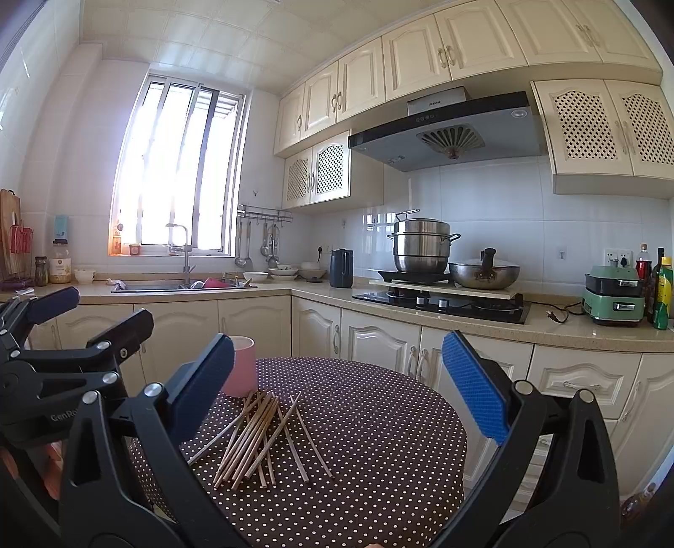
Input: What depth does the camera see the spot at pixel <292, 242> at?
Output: approximately 215.1 cm
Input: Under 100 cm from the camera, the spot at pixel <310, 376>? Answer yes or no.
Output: yes
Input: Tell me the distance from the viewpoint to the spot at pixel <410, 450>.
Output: approximately 31.4 cm
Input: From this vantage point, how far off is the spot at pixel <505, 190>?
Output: approximately 113.1 cm
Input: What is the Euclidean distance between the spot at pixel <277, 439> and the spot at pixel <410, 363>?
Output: approximately 68.7 cm
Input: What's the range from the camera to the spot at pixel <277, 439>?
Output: approximately 33.8 cm
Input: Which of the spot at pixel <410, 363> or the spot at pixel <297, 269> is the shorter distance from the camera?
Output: the spot at pixel <410, 363>
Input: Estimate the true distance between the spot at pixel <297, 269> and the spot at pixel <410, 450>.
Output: approximately 172.3 cm
